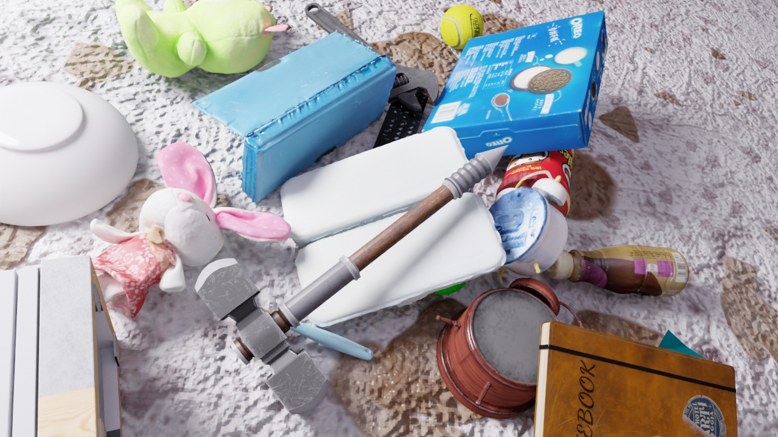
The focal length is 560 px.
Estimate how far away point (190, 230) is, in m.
0.479
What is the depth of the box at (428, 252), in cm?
57.8
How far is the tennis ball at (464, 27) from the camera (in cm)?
86.2
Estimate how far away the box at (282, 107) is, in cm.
65.9
